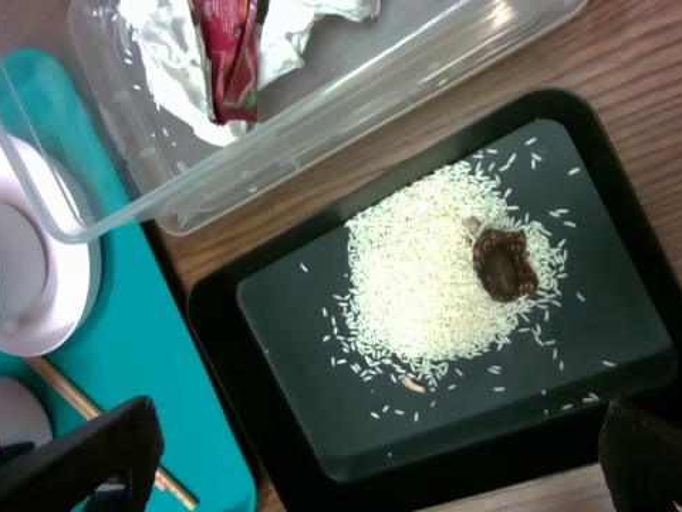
Q: left or right to line up w/ the black tray at <348, 461>?
A: Left
Q: Is the gripper going to be short of the black tray at <348, 461> even after moving 30 cm in the direction it points? Yes or no?
A: No
Q: vertical offset, wrist-cam image, gripper line to the black tray at <348, 461>
A: Down: 20.3 cm
